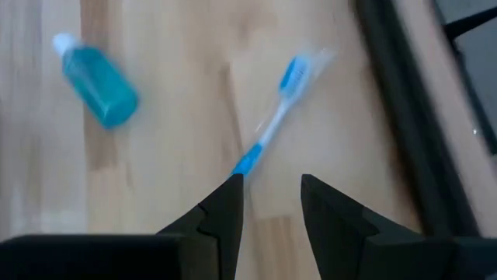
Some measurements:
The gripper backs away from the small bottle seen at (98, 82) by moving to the right.
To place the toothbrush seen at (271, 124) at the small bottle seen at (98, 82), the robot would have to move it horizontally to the left in the image.
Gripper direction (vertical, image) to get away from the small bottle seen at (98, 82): down.
